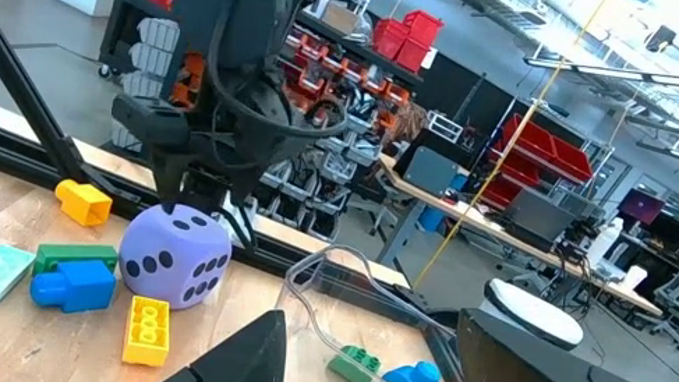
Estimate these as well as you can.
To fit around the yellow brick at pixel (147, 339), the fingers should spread 33mm.
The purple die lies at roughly 413mm from the camera.
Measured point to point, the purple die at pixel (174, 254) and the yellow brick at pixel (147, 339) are 85mm apart.
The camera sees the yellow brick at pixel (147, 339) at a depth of 363mm.
